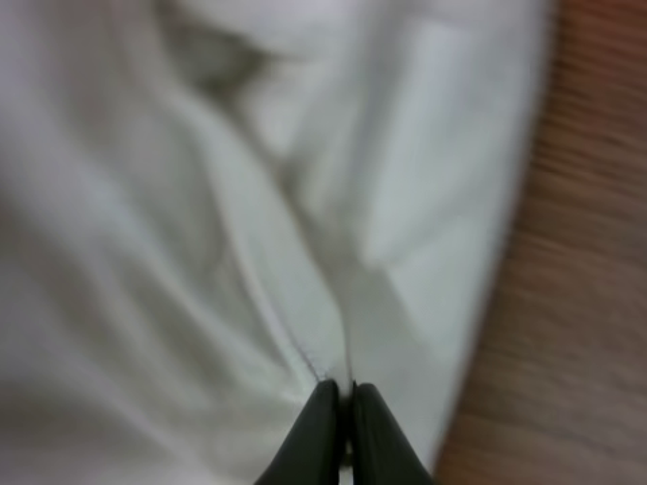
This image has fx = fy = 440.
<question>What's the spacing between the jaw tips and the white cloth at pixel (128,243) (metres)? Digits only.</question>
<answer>0.094</answer>
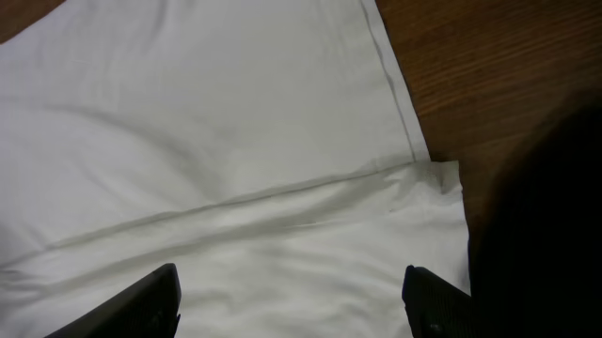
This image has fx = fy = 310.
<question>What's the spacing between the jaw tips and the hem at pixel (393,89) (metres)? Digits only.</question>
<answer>0.158</answer>
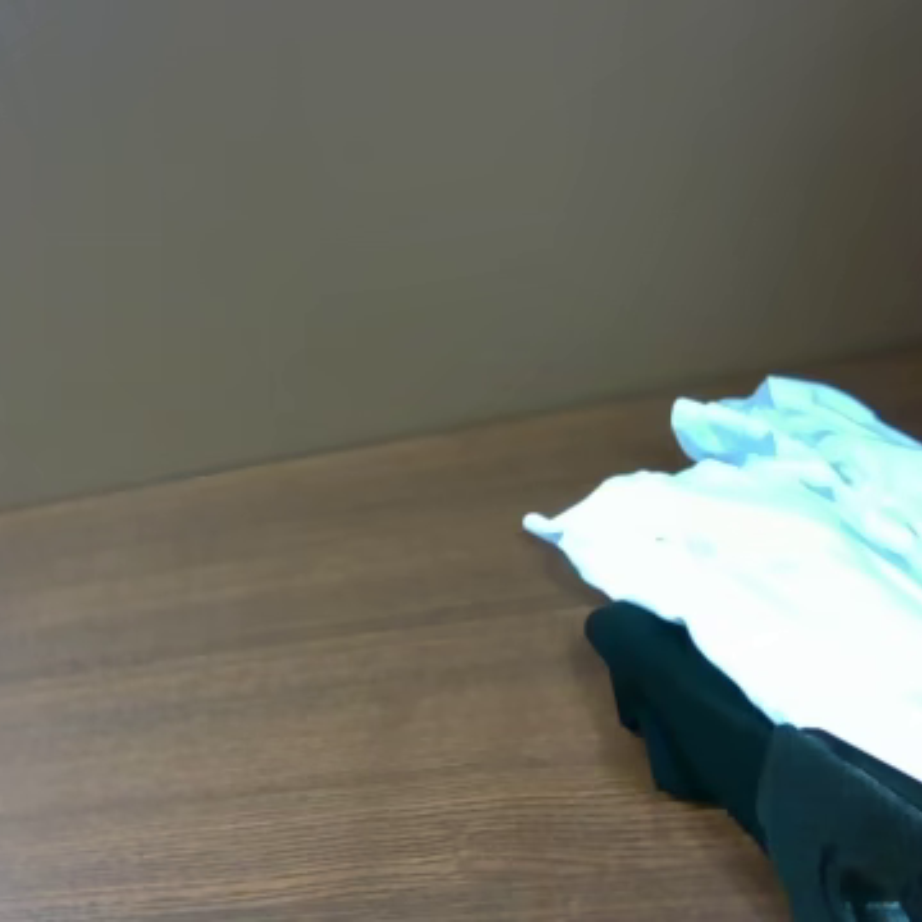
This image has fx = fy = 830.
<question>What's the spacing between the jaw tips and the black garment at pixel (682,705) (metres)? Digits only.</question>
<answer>0.247</answer>
